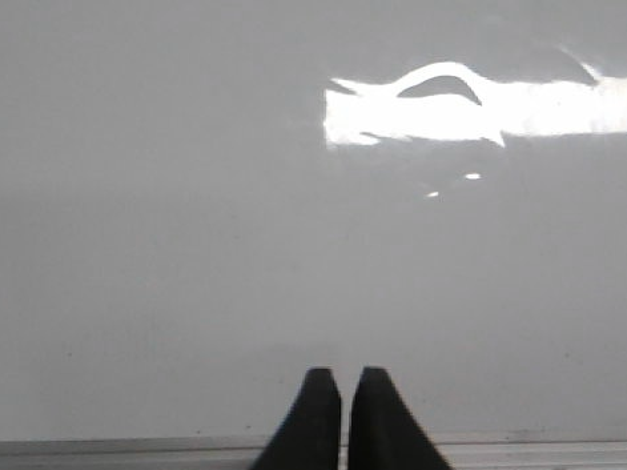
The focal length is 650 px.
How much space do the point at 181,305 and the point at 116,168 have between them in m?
0.05

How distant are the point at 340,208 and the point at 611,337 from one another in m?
0.10

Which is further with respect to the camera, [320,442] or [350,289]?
[350,289]

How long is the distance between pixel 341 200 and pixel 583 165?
87 mm

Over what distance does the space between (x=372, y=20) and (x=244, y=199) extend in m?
0.08

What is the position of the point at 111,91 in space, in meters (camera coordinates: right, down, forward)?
(-0.066, -0.047, 0.220)

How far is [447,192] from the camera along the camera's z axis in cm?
22.1

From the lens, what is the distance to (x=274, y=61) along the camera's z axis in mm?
226

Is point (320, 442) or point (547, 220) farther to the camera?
point (547, 220)

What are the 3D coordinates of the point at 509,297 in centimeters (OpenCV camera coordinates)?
(6.5, 2.1, 21.4)

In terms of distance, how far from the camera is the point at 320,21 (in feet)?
0.76

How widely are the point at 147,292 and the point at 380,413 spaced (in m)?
0.13

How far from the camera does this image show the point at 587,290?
0.22 m

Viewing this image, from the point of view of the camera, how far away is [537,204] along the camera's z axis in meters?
0.22

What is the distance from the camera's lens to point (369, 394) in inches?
4.08

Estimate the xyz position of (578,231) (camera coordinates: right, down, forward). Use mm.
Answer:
(90, -1, 220)

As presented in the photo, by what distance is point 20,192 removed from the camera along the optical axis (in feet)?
0.69

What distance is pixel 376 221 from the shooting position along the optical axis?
21.7cm

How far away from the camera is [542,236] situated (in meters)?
0.22

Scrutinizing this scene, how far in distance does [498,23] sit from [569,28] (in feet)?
0.09
